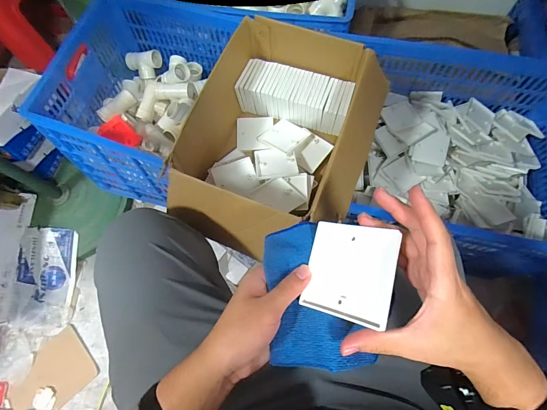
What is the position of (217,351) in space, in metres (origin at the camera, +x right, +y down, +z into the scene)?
(-0.051, 0.132, 0.290)

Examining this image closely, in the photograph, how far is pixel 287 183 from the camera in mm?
644

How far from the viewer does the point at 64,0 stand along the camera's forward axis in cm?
96.9

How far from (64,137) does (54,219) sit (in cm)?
38.8

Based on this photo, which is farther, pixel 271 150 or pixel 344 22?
pixel 344 22

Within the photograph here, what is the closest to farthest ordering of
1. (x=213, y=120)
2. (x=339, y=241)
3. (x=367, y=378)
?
(x=339, y=241)
(x=367, y=378)
(x=213, y=120)

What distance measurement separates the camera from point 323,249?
12.66 inches

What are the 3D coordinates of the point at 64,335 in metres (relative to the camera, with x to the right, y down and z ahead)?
(-0.657, 0.409, 1.013)

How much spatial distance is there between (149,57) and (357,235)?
0.980 m

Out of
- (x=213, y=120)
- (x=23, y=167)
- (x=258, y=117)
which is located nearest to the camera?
(x=213, y=120)

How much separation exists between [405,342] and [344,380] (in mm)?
162

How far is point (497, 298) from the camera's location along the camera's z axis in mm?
1070

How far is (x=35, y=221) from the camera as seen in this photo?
1065mm

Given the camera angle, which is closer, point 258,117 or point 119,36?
point 258,117

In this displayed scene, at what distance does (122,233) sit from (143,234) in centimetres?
2.8

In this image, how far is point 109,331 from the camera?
42.2cm

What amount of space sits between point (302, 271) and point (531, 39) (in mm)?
1221

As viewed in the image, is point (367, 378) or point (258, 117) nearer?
point (367, 378)

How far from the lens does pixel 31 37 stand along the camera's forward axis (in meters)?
0.921

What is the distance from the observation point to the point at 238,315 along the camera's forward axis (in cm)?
29.5

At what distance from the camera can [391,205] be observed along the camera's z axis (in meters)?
0.282

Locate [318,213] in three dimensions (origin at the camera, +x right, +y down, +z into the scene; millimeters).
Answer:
(70, 13, 499)

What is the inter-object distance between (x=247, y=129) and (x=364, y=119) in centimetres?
25.8
